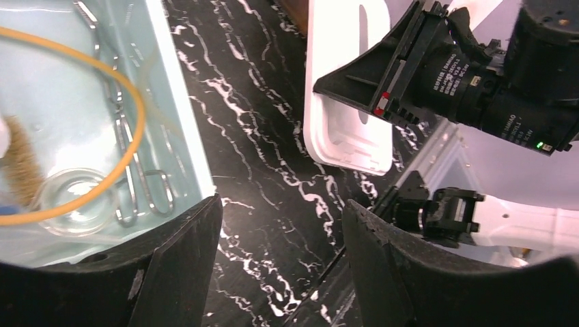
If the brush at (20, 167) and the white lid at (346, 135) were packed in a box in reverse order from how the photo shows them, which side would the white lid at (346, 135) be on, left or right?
left
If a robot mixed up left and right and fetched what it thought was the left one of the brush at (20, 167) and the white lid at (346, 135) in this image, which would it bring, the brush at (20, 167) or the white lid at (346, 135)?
the white lid
